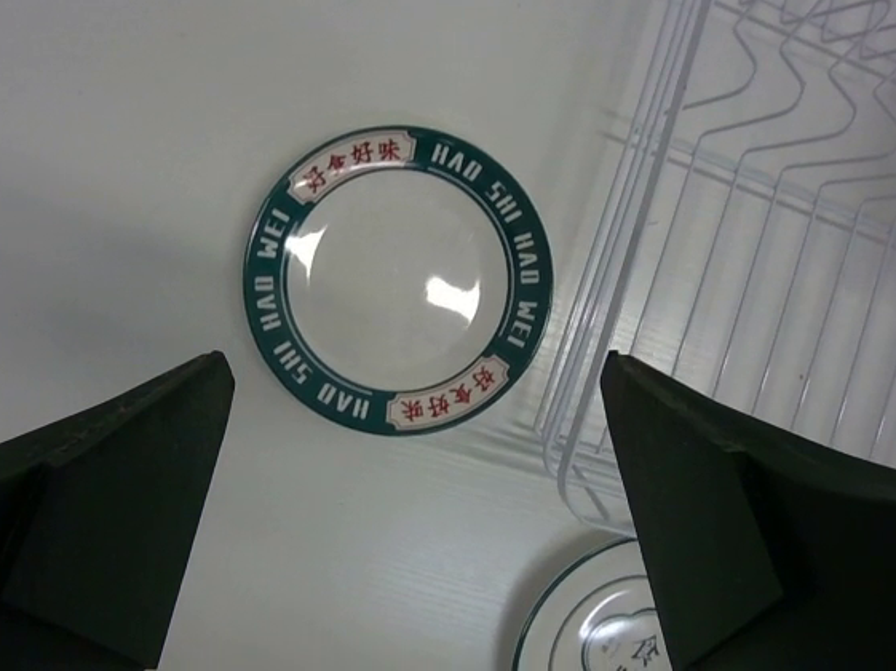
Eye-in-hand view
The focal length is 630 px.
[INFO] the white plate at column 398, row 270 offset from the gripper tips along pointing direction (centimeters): 16.7
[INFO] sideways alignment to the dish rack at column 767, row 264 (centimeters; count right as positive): 22.7
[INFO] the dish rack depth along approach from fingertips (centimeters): 19.7
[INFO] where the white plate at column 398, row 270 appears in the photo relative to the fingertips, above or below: above
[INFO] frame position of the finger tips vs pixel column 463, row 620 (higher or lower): higher
